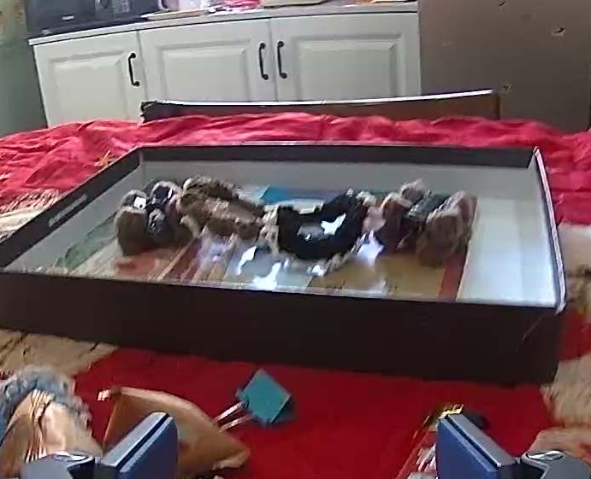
1. What depth would a depth sensor at the camera report for the teal binder clip seen at <266, 400> in centimeters? Just the number.
26.9
2. Camera distance of the shallow black box seen at <269, 331> in centimeters? Just the number.
29.2
3. What is the direct line distance between the teal binder clip seen at <266, 400> and the shallow black box seen at <269, 331> in centimeters? Just the number.
3.5
4. I'd like to know the distance between the surface at <55, 223> and the surface at <582, 371>. Use centimeters. Just the number.
34.3
5. The surface at <209, 242> from the surface at <92, 361>, distance in centimeters? Just the number.
13.1
